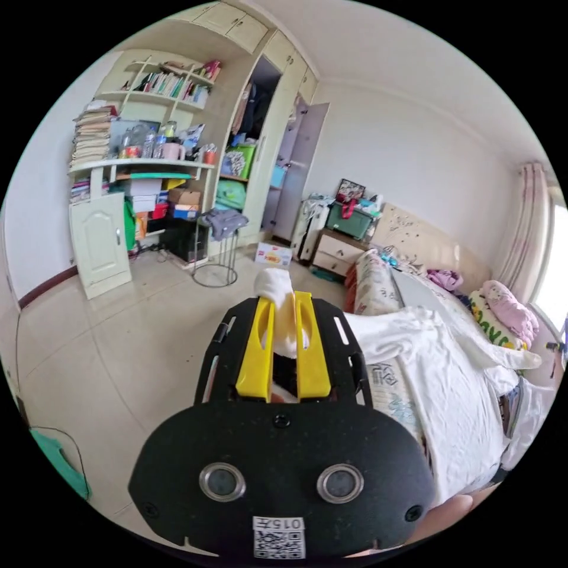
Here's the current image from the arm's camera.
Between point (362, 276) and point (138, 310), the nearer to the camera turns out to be point (138, 310).
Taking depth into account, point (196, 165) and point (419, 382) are 185.6 centimetres apart.
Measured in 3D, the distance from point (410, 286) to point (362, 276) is 39.4 centimetres.
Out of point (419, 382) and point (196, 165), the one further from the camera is point (196, 165).
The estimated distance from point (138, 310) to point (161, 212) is 101.9 centimetres.
